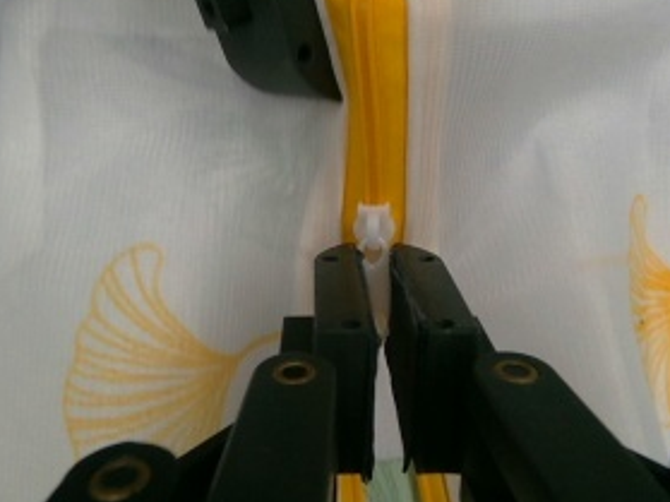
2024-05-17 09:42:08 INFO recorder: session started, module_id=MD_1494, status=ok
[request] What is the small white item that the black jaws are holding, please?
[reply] A zip slider with its pull tab
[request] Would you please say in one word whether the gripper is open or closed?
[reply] Closed
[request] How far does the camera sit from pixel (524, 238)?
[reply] About 10.9 cm.
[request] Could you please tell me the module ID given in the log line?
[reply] MD_1494
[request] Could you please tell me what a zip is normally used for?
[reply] It is used to open and close things such as bags, pouches or clothing.
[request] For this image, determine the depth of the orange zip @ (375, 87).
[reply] I'd estimate 10.0 cm.
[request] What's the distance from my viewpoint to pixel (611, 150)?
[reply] It's about 12.2 cm away.
